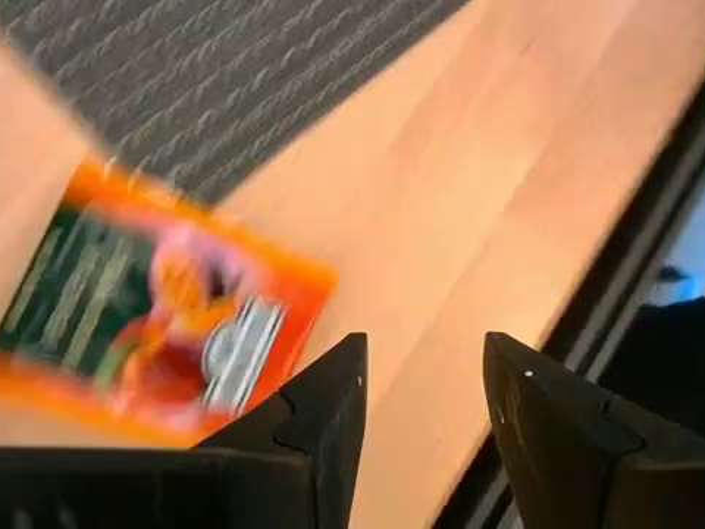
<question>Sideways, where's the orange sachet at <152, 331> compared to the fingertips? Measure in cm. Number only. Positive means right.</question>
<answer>-7</answer>
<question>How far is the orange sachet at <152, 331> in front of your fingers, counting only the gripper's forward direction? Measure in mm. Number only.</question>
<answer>25</answer>
